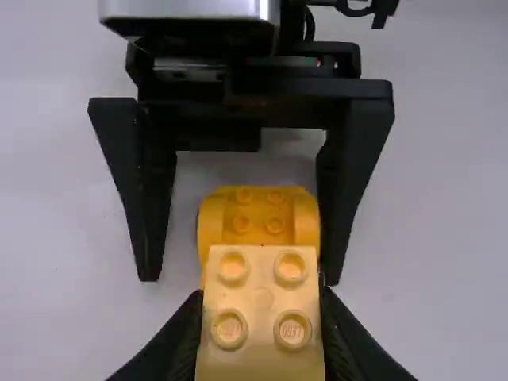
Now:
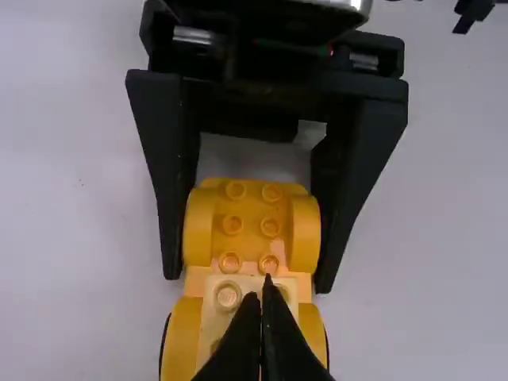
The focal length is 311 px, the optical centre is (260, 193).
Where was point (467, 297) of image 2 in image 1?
[489, 288]
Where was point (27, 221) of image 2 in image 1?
[74, 262]
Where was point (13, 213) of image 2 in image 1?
[62, 256]
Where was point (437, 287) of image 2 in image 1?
[458, 282]
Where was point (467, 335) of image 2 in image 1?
[495, 325]
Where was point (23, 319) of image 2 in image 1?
[79, 349]
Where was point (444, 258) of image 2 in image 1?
[460, 253]
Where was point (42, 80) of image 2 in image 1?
[75, 137]
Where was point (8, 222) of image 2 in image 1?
[58, 264]
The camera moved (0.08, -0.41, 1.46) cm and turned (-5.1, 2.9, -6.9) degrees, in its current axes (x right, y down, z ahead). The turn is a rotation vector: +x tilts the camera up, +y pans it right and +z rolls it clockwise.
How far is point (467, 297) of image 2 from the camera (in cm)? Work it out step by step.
Match in image 1: (489, 288)
Lens distortion: small
Without the rotation = (489, 288) rotated by (5.1, -2.9, 6.9) degrees = (450, 280)
Disparity in x = 450 - 467 = -17 px
Pixels from centre = 450 - 260 = 190 px
Depth = (focal length * move right - pixels from centre * move ahead) / disparity = (311 * 0.08 - 190 * 1.46) / (-17) = (24.88 - 277.4) / (-17) = -252.52 / (-17) = 14.9 cm
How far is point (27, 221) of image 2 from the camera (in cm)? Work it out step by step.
Match in image 1: (74, 262)
Lens distortion: small
Without the rotation = (74, 262) rotated by (5.1, -2.9, 6.9) degrees = (49, 211)
Disparity in x = 49 - 27 = 22 px
Pixels from centre = 49 - 260 = -211 px
Depth = (focal length * move right - pixels from centre * move ahead) / disparity = (311 * 0.08 - (-211) * 1.46) / 22 = (24.88 - (-308.06)) / 22 = 332.94 / 22 = 15.1 cm
